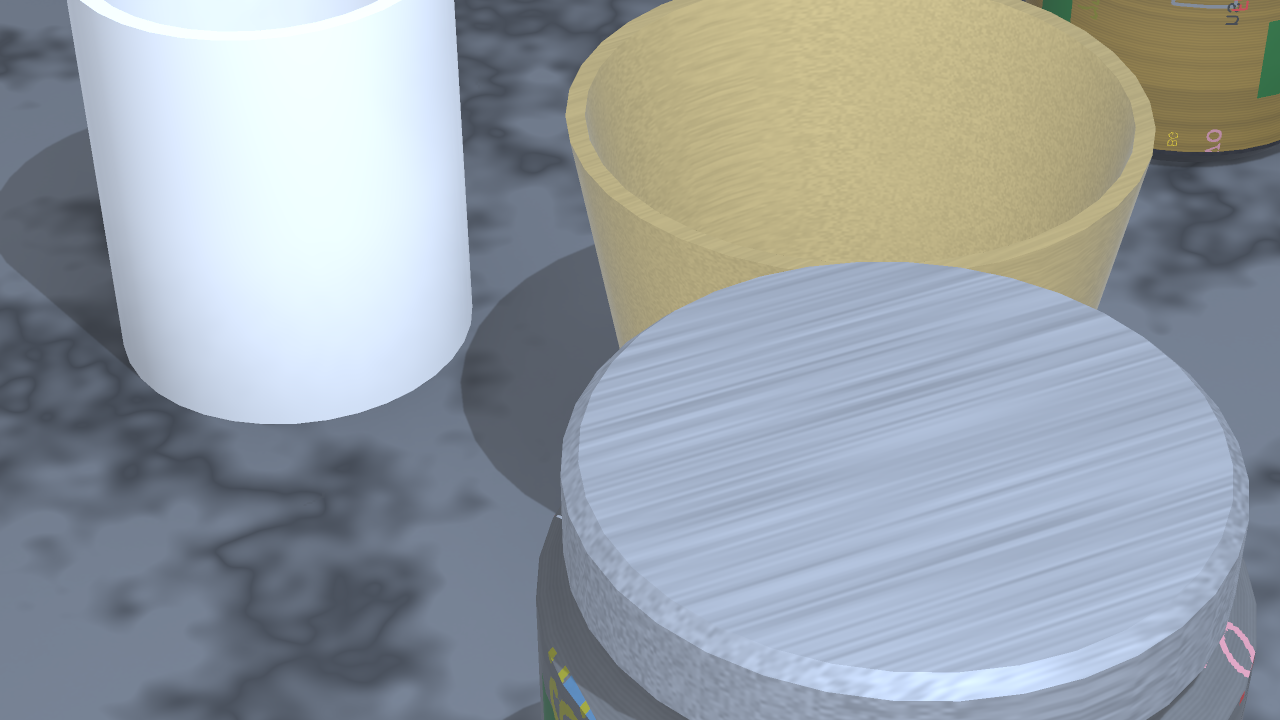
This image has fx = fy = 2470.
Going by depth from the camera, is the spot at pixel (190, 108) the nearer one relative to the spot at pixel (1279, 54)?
yes
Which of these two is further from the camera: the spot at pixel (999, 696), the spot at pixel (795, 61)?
the spot at pixel (795, 61)
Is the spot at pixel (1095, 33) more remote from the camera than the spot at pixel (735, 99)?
yes
